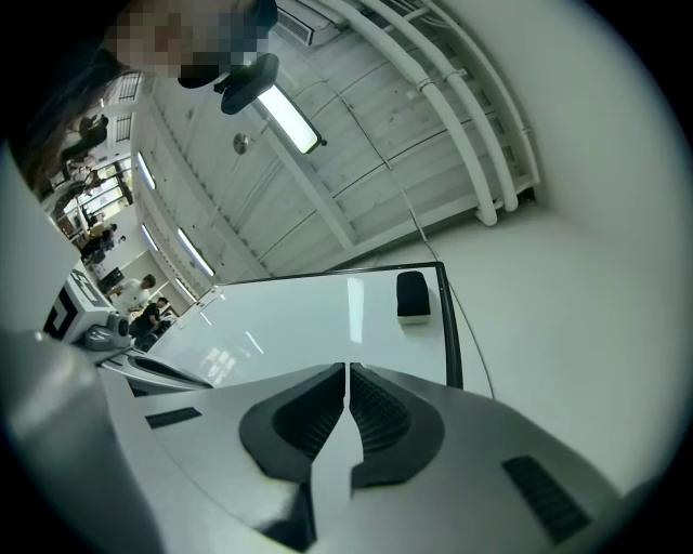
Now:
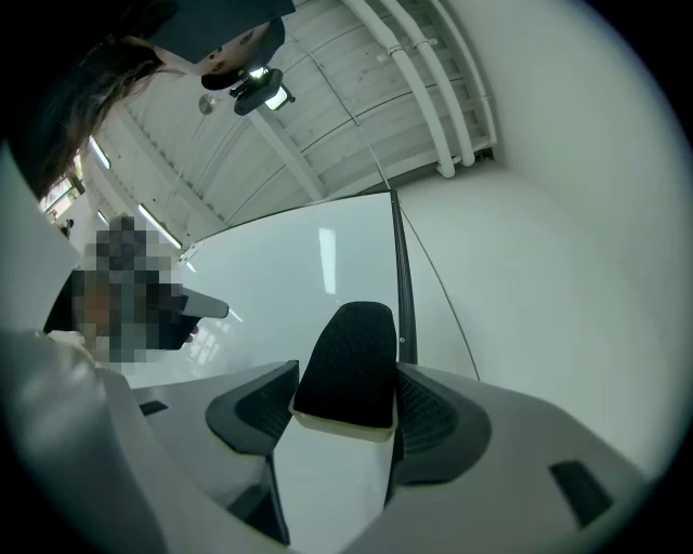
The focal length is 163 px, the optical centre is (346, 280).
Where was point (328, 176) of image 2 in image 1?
[360, 223]
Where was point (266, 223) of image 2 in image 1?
[283, 290]
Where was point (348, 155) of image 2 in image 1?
[380, 201]
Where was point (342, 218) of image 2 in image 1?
[371, 310]
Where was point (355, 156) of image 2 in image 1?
[388, 202]
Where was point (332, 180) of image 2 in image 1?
[364, 226]
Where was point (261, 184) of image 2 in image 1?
[293, 226]
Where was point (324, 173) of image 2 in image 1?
[356, 219]
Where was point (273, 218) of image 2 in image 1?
[291, 283]
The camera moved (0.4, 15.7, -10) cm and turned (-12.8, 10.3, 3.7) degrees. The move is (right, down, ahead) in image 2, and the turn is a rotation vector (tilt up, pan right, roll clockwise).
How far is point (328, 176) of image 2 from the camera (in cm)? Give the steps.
Same point in image 1: (360, 223)
Lens distortion: too large to triangulate
Depth ≈ 154.9 cm
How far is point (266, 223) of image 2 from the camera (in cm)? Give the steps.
Same point in image 1: (283, 290)
Lens distortion: too large to triangulate
Depth ≈ 57.3 cm
